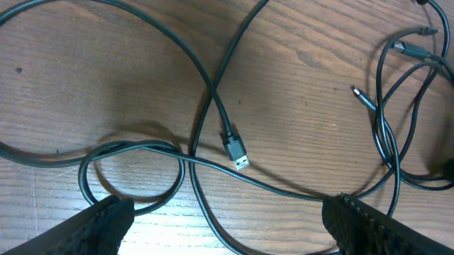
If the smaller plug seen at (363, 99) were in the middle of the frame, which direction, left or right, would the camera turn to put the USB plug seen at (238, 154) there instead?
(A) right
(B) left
(B)
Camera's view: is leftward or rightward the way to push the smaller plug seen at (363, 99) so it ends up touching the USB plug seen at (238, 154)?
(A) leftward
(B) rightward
(A)
